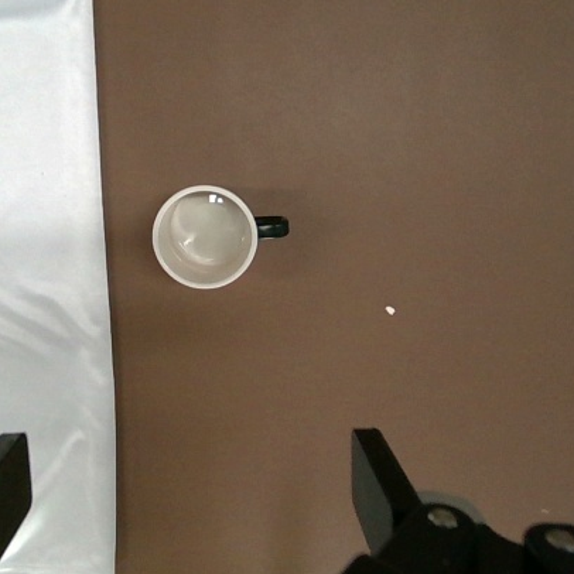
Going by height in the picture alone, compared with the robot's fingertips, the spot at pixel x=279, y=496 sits lower.
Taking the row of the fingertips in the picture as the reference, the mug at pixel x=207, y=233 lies above it.
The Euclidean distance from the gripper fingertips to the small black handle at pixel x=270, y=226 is 0.39 m.
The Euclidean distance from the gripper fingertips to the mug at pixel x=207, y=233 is 0.42 m.
